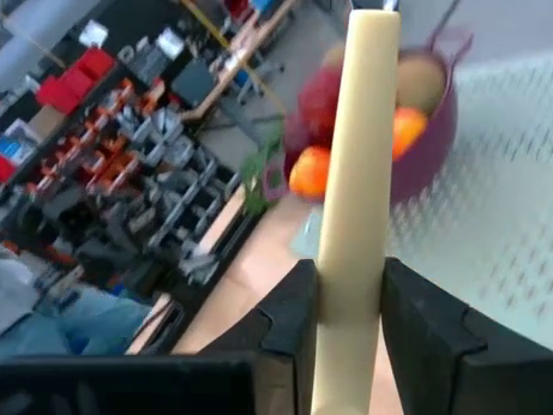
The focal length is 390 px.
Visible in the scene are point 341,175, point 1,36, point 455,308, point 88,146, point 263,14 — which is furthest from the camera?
point 1,36

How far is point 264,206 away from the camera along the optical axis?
0.766 m

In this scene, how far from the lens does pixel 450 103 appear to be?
0.801 feet

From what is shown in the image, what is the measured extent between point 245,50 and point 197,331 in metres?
2.100

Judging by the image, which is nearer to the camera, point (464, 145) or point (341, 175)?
point (341, 175)

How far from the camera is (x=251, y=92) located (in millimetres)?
3362

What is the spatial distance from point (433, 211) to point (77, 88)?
86.53 inches

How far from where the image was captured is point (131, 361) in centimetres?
3.6

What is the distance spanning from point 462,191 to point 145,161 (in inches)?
85.43

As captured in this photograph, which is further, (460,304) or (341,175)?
(341,175)

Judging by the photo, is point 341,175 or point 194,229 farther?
point 194,229

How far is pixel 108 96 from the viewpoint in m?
2.150

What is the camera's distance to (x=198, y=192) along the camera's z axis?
2.412 m

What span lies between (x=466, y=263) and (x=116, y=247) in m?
0.458

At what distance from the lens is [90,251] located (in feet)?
1.730

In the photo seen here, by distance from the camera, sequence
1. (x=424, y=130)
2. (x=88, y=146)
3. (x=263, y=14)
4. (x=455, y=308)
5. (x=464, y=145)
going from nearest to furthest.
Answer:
(x=455, y=308)
(x=424, y=130)
(x=464, y=145)
(x=88, y=146)
(x=263, y=14)

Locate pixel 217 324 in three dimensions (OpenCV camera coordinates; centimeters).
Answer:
(-9.9, 19.9, 67.0)

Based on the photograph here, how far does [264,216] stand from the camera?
0.786 metres

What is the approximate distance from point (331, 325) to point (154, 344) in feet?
2.356

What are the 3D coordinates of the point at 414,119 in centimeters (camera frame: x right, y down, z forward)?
(8.6, -5.5, 23.5)

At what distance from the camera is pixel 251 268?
702 millimetres

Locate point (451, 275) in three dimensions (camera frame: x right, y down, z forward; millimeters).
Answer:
(112, 43, 239)

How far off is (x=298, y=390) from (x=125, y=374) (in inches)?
1.36
